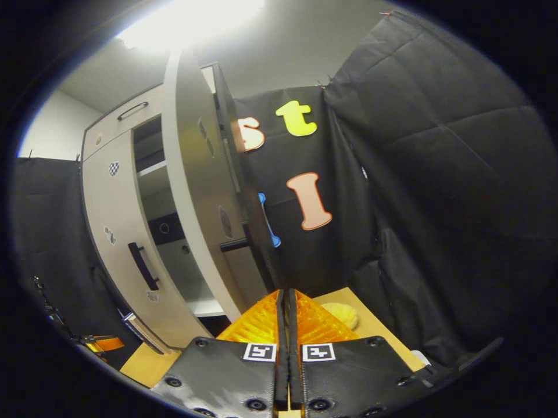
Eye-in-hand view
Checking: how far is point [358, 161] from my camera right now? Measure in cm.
90.2 centimetres or so.
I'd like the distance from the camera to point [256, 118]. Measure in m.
Approximately 0.914 metres.
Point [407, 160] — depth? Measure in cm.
The camera is 56.5 centimetres from point [407, 160].
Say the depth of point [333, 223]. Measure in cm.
It's roughly 95.4 centimetres from the lens.
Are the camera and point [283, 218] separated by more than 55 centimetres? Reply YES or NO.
YES.
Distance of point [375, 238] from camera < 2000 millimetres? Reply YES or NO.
YES.
